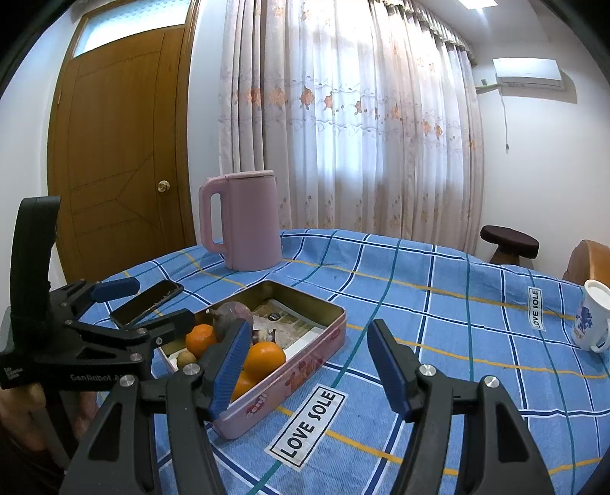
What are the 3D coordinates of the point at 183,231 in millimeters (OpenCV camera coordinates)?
(-630, -156, 1063)

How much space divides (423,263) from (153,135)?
1.203m

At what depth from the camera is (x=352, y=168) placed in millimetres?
1262

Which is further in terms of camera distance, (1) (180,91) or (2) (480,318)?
(1) (180,91)

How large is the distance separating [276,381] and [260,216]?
0.364 m

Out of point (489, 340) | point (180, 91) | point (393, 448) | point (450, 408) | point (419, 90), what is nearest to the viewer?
point (450, 408)

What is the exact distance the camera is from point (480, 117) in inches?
60.65

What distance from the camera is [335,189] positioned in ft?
4.300

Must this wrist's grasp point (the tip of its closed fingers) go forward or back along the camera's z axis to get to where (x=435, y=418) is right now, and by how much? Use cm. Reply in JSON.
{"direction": "back", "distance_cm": 7.7}

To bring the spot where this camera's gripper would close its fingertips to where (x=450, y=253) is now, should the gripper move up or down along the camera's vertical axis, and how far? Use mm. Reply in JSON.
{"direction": "up", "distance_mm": 54}

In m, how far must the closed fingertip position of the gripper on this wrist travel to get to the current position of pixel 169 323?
0.096

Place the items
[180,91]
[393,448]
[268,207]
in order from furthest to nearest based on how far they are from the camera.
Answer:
1. [180,91]
2. [268,207]
3. [393,448]

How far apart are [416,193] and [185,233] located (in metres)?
1.501

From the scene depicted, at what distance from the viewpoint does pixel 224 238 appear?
503mm

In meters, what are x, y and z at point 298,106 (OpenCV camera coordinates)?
(-0.047, -0.803, 1.015)

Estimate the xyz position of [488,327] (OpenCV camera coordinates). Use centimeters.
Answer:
(28.4, 10.3, 27.5)

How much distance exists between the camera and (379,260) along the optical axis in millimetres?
467

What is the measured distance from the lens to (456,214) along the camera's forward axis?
1.753 meters

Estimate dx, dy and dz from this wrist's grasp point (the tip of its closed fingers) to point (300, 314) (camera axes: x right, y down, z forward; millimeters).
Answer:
(-11, 42, 214)

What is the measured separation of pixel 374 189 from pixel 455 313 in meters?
1.181

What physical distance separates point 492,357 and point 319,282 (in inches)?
13.08

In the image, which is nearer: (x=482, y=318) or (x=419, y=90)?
(x=482, y=318)

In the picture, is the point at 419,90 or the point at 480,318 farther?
the point at 419,90

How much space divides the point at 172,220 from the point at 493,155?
281.4 centimetres

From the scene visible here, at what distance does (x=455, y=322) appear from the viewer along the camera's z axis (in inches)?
11.82

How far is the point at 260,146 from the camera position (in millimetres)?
991

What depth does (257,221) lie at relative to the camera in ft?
1.588
